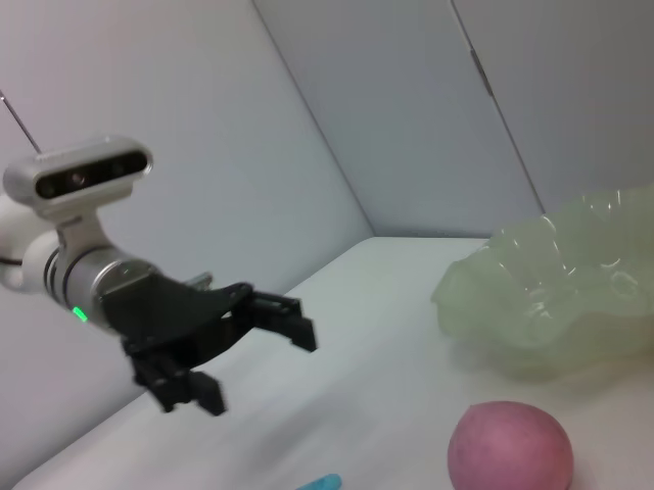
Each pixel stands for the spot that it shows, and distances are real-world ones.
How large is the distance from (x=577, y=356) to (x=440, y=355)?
143 mm

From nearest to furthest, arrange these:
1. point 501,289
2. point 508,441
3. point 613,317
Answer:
1. point 508,441
2. point 613,317
3. point 501,289

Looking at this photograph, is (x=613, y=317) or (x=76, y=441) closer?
(x=613, y=317)

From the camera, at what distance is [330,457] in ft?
1.576

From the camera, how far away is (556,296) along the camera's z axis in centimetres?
52.3

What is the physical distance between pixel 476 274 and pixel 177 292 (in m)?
0.262

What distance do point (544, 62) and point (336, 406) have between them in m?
0.345

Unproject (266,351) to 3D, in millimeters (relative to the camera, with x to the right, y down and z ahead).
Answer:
(-82, 127, 751)

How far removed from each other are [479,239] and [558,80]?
25.4 cm

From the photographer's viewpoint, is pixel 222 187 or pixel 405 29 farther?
pixel 222 187

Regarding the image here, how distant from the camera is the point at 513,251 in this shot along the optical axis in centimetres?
55.6

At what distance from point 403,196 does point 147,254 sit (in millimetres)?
360

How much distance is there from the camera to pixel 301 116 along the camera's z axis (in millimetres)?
951

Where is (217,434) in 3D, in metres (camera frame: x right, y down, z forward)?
(-0.115, 0.185, 0.613)

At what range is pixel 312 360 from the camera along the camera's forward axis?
0.661 meters

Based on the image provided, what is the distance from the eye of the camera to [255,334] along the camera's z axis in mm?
825

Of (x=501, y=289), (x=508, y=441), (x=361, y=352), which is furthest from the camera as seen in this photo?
(x=361, y=352)

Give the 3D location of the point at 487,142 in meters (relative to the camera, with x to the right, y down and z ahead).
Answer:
(0.159, -0.108, 0.641)

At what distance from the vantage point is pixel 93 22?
80.6cm

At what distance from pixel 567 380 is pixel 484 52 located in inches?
12.21

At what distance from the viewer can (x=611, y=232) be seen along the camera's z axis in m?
0.518

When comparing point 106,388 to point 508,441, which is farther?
point 106,388

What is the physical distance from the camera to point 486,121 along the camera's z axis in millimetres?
626
